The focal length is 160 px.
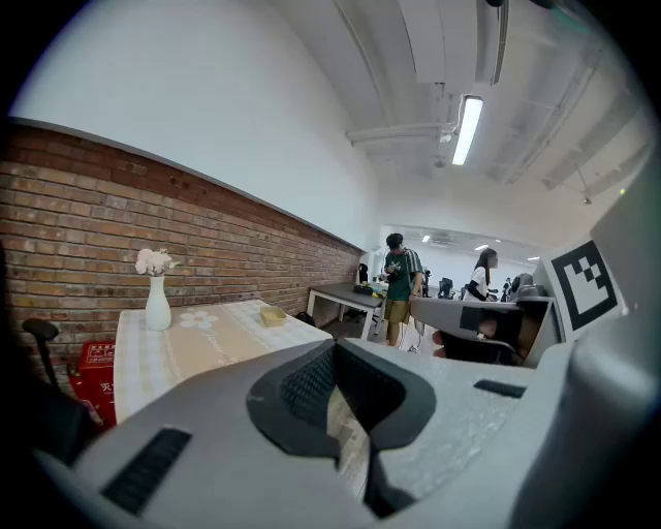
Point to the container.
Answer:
[272,315]

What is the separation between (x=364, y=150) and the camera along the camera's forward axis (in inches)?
91.84

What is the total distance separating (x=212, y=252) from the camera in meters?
0.834

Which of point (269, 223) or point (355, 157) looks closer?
point (269, 223)

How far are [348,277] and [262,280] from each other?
1.962 m

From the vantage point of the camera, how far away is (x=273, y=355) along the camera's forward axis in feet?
0.277

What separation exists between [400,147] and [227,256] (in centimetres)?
284.5

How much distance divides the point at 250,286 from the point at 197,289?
400mm

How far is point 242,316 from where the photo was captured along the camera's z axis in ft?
2.356

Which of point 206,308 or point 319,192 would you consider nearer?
point 206,308

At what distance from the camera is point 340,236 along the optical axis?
2.052m

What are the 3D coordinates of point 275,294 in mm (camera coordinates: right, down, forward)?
(-525, 290, 1381)

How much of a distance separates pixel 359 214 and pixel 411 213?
4.365 feet

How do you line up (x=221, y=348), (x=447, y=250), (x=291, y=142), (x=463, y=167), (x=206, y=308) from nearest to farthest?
(x=221, y=348)
(x=206, y=308)
(x=291, y=142)
(x=463, y=167)
(x=447, y=250)

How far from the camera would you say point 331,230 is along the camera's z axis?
5.974 feet

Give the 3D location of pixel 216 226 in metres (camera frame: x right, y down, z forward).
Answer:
(-0.721, -0.230, 0.831)

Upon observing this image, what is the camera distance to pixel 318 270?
1989 millimetres

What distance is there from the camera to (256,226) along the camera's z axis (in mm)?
1097
